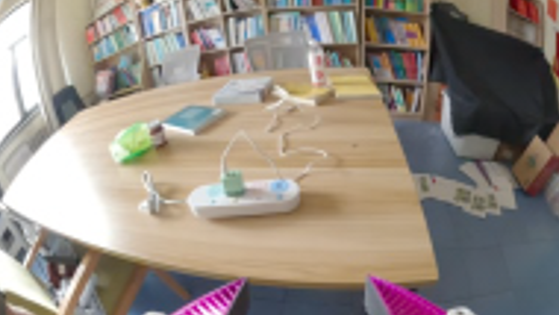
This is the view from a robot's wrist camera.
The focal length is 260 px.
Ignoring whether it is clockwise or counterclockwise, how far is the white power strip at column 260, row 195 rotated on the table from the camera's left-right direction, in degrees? 1
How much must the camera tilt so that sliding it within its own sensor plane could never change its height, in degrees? 57
